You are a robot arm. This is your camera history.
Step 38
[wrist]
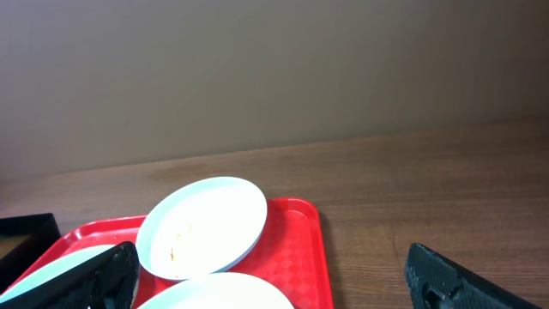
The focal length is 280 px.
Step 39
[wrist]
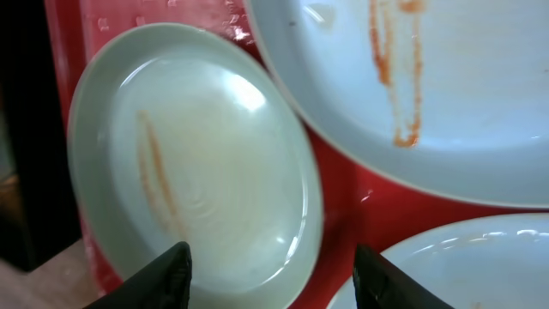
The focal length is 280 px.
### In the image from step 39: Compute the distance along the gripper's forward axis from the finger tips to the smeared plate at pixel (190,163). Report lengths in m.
0.092 meters

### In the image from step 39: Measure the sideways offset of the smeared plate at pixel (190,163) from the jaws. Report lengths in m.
left by 0.054 meters

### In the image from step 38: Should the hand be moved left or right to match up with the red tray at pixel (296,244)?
right

